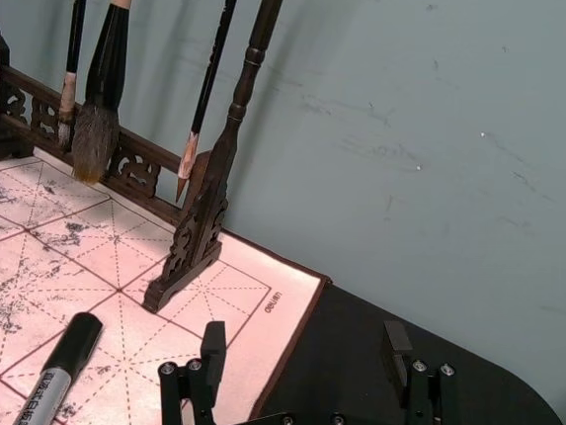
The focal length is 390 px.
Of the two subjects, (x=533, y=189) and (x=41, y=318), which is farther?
(x=533, y=189)

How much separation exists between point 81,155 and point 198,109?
109 mm

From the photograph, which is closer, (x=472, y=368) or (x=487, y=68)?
(x=487, y=68)

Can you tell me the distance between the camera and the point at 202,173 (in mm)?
304

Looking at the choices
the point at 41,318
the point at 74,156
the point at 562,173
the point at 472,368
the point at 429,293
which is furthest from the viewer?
the point at 429,293

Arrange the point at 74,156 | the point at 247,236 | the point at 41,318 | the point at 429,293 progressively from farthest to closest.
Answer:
the point at 247,236 → the point at 429,293 → the point at 74,156 → the point at 41,318

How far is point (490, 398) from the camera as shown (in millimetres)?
342

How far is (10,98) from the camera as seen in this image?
38.0 centimetres

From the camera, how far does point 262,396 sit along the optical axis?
0.272 meters

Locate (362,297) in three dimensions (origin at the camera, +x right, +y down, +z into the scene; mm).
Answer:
(88, 94, 433)

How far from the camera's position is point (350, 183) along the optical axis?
1.308 ft

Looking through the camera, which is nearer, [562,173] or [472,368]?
[562,173]

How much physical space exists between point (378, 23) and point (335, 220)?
194 mm

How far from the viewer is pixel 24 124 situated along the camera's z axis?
1.216 ft

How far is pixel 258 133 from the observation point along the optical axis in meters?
0.410

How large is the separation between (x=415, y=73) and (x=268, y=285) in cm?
24.3

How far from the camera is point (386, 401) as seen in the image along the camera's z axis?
11.94 inches

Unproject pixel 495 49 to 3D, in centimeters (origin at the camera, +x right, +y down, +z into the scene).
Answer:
(18.1, -13.9, 32.7)

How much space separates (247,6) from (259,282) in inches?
10.60

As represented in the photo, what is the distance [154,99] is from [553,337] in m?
0.489

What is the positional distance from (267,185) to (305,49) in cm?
14.3

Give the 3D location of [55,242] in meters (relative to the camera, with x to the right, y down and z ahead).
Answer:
(-0.197, 0.026, 0.336)

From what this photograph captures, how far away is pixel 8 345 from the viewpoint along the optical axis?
24.7 centimetres
